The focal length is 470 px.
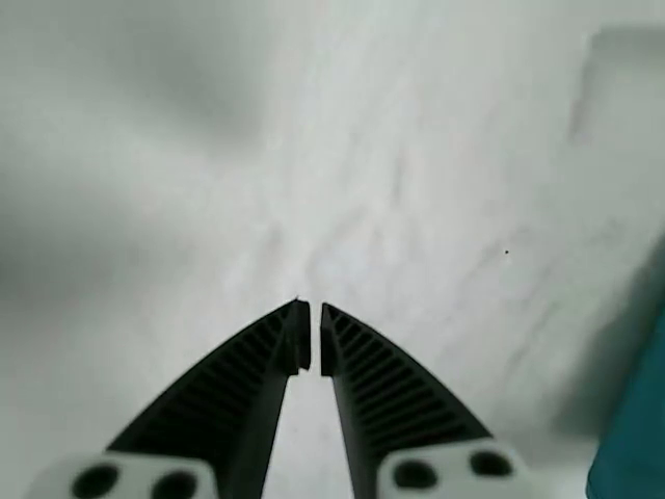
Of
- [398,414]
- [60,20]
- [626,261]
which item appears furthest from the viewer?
[626,261]

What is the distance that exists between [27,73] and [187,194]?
0.059 m

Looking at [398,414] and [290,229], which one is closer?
[398,414]

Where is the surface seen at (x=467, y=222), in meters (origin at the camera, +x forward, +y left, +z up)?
(0.167, -0.048, 0.009)

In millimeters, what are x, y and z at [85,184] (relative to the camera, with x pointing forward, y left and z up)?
(160, 84, 22)

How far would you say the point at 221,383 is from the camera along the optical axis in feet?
0.325

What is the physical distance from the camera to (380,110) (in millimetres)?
150

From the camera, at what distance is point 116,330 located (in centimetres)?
18.7

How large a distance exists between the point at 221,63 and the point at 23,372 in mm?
154

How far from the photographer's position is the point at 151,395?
20.3cm

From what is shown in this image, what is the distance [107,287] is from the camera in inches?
7.02

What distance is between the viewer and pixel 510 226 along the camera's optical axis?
0.552 ft

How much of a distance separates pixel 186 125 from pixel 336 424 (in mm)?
141

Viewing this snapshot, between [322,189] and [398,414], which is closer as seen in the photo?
[398,414]

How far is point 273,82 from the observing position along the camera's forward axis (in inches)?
5.75

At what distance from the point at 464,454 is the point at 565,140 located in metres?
0.119

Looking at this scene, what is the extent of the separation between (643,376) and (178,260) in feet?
0.616

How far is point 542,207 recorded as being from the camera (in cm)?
16.5

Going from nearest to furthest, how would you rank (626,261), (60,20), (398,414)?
(398,414)
(60,20)
(626,261)

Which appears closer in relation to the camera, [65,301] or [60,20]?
[60,20]

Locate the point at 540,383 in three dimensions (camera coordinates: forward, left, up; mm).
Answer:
(201, -89, -57)

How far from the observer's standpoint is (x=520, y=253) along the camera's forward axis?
0.567 ft
